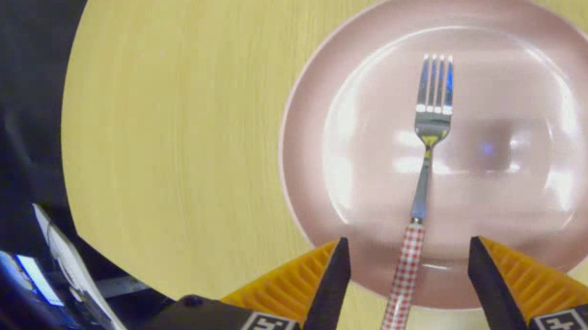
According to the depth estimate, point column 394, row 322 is 15 centimeters from the camera.
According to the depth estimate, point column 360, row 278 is 18 centimeters from the camera.
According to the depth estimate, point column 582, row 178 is 12 centimeters from the camera.
